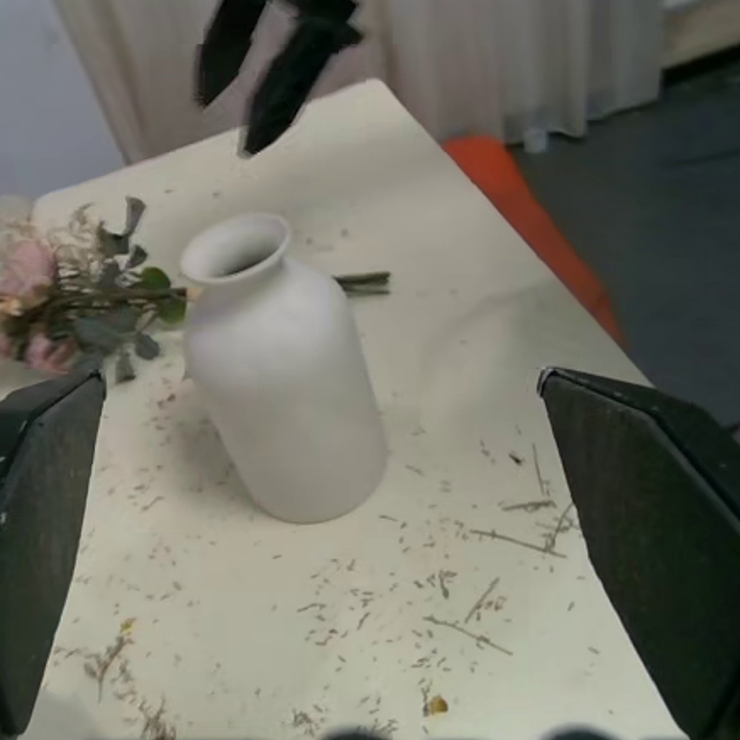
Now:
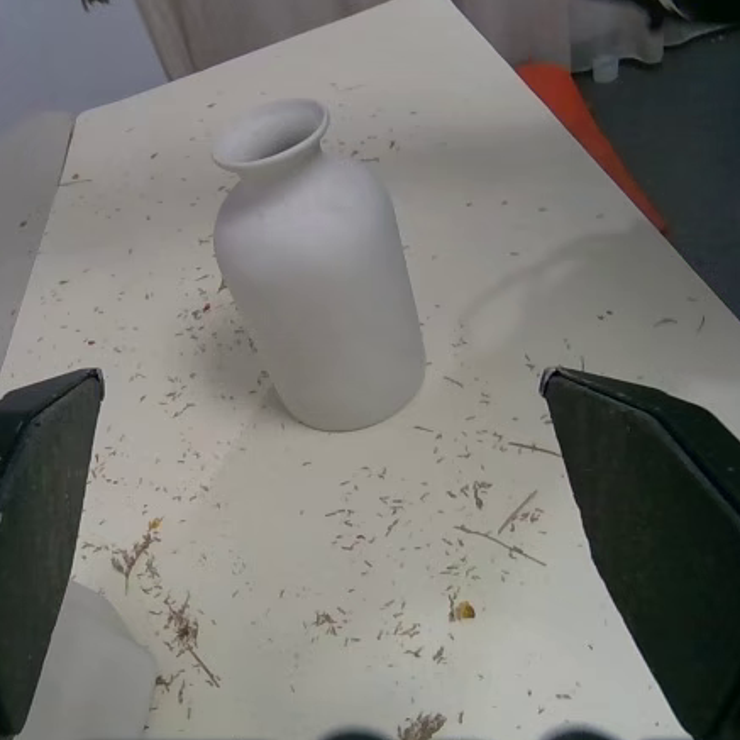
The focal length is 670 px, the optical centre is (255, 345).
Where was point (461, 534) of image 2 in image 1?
[430, 625]
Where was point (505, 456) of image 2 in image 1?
[467, 544]
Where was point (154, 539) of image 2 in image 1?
[128, 641]
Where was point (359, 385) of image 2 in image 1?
[326, 479]
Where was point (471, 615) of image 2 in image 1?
[444, 709]
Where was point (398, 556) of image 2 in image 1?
[371, 650]
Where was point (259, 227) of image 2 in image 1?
[228, 337]
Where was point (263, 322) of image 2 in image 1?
[232, 424]
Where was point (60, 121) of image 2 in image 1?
[18, 204]
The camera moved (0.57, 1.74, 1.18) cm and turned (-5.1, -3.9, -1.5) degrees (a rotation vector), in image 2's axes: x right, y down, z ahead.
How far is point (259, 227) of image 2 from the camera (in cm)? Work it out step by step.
In image 1: (228, 337)
Lens distortion: small
Without the rotation = (228, 337) rotated by (5.1, 3.9, 1.5) degrees = (275, 277)
Parallax in y = 277 − 227 = 50 px
Pixels from centre = 277 − 345 = -68 px
Depth = (focal length × move down − pixels from centre × move ahead) ÷ parallax = (670 × 1.74 − (-68) × 1.18) ÷ 50 = (1165.8 − (-80.24)) ÷ 50 = 1246.04 ÷ 50 = 24.9 cm
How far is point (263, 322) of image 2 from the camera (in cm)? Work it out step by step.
In image 1: (232, 424)
Lens distortion: small
Without the rotation = (232, 424) rotated by (5.1, 3.9, 1.5) degrees = (276, 364)
Parallax in y = 364 − 322 = 42 px
Pixels from centre = 364 − 345 = 19 px
Depth = (focal length × move down − pixels from centre × move ahead) ÷ parallax = (670 × 1.74 − 19 × 1.18) ÷ 42 = (1165.8 − 22.42) ÷ 42 = 1143.38 ÷ 42 = 27.2 cm
